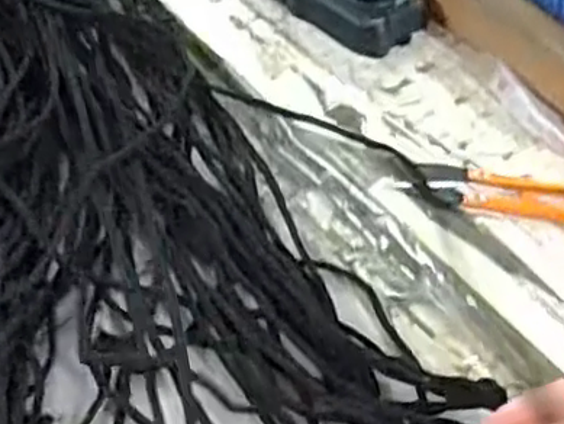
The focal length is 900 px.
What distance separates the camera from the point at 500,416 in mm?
277

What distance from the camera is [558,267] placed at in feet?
1.270

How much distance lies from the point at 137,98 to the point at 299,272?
5.14 inches

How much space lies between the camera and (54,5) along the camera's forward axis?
1.565ft

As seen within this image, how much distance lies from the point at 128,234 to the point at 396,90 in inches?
6.03

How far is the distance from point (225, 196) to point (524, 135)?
5.79 inches

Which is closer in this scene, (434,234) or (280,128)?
(434,234)

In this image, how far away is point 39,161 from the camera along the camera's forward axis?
0.419m

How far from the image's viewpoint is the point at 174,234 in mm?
405

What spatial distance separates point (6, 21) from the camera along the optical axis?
1.515 feet

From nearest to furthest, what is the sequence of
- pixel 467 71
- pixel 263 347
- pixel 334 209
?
pixel 263 347 → pixel 334 209 → pixel 467 71

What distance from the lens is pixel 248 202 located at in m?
0.412

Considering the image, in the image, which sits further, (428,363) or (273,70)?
(273,70)

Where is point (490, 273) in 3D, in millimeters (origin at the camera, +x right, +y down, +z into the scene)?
(90, 27, 383)

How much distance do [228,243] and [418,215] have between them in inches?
3.36

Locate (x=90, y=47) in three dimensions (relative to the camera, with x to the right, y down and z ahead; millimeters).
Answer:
(-99, -85, 468)

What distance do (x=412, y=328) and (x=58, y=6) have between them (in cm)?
25.5

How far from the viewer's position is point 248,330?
37.3cm

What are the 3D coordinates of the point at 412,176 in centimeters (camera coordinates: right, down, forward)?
(6.0, -1.6, 40.8)

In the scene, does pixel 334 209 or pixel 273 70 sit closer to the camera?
pixel 334 209

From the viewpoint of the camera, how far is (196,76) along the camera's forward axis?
461mm

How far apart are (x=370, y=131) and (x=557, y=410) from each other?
0.193 m

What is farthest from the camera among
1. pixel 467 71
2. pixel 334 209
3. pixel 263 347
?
pixel 467 71
